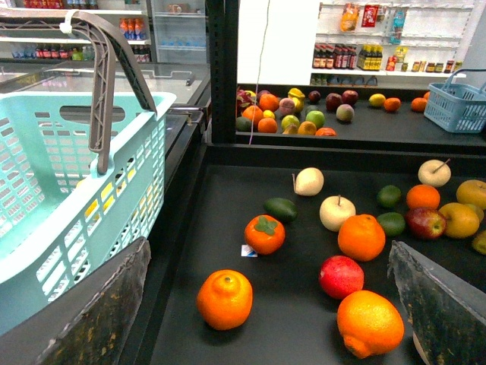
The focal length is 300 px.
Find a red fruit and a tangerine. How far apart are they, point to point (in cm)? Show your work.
Red fruit: at (341, 276), depth ≈ 52.3 cm
Tangerine: at (225, 299), depth ≈ 46.5 cm
Gap across the image ≈ 19.8 cm
Depth gap = 52.3 − 46.5 = 5.8 cm
Total distance = √(gap across the image² + depth gap²) = √(19.8² + 5.8²) = 20.6 cm
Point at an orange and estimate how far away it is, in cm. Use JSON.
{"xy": [371, 323], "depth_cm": 43.3}
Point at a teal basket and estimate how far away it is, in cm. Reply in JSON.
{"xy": [45, 175], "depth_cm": 51.0}
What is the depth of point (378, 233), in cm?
61.1
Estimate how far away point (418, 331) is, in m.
0.086
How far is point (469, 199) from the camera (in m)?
0.807
